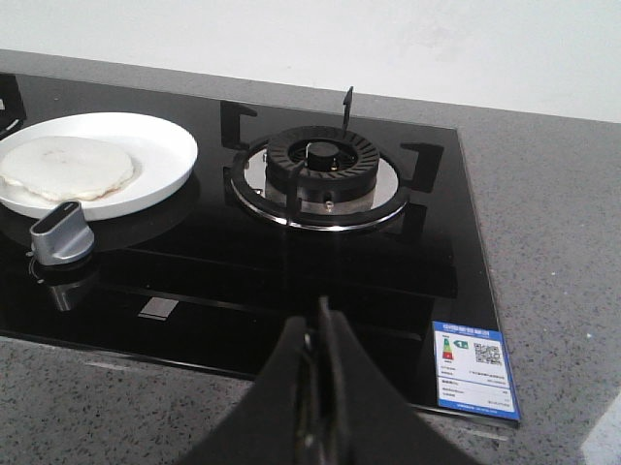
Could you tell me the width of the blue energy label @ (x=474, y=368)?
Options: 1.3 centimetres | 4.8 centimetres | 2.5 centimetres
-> 4.8 centimetres
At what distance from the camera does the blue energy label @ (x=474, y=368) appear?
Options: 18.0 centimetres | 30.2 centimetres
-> 30.2 centimetres
